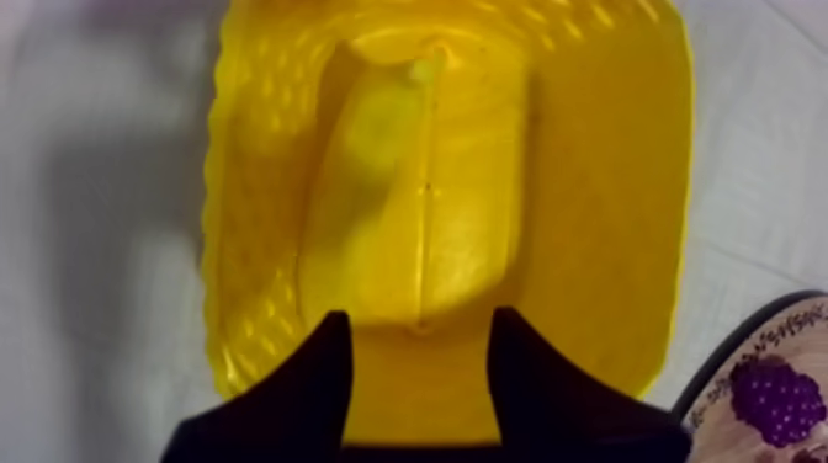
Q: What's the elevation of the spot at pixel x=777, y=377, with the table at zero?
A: 0.035 m
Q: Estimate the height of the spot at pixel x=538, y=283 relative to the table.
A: 0.024 m
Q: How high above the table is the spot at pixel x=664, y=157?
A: 0.108 m
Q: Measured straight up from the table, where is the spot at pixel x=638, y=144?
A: 0.092 m
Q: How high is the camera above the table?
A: 0.280 m
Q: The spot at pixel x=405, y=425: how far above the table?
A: 0.072 m
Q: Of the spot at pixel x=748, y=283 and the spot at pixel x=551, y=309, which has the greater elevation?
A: The spot at pixel x=551, y=309
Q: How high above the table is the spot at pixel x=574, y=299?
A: 0.052 m
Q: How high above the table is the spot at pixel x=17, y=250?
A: 0.000 m
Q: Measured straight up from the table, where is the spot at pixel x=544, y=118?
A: 0.019 m
